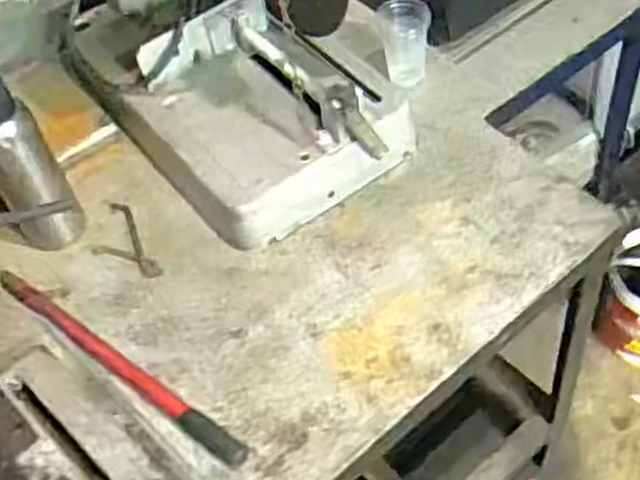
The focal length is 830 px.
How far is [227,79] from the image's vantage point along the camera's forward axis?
1.053 meters

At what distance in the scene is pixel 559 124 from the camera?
1.424 metres

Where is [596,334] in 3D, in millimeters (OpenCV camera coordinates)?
(536, 184, 1590)

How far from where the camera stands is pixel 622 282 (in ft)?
4.884

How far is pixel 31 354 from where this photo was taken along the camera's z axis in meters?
0.864

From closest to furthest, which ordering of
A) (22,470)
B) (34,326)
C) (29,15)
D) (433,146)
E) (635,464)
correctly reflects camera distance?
(22,470) < (34,326) < (433,146) < (29,15) < (635,464)

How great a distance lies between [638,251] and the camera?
1.482 m

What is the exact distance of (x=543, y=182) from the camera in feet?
3.255

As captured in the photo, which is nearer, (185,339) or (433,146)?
(185,339)

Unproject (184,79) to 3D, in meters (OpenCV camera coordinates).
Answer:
(-0.169, -0.201, 1.051)

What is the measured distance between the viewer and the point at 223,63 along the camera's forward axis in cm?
106.4

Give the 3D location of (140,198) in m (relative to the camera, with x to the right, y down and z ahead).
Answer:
(-0.222, -0.052, 1.050)

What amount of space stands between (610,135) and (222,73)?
0.766m

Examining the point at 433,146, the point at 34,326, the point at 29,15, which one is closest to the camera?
the point at 34,326

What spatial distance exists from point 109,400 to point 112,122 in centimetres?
41.1

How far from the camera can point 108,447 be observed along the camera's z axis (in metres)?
0.768

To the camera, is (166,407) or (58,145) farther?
(58,145)

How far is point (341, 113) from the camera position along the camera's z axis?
0.895 metres

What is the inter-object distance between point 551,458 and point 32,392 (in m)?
0.954

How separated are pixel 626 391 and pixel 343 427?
955mm

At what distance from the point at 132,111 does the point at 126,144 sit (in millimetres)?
58

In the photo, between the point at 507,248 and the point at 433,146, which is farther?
the point at 433,146

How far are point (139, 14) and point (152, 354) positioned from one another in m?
0.522
